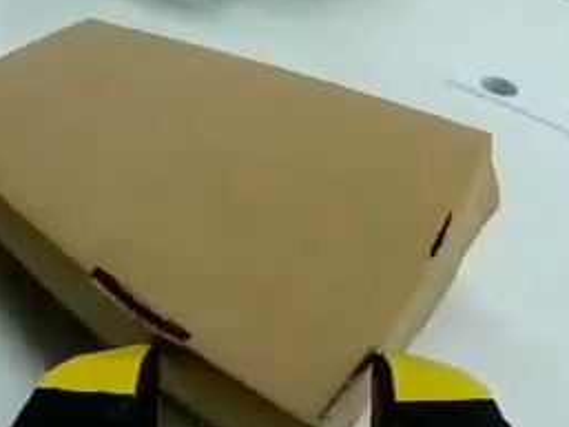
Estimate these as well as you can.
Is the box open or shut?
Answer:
Shut
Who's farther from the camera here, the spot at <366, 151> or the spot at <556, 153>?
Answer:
The spot at <556, 153> lies farther out.
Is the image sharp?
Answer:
No, the image is somewhat blurry and low in detail.
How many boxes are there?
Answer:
One
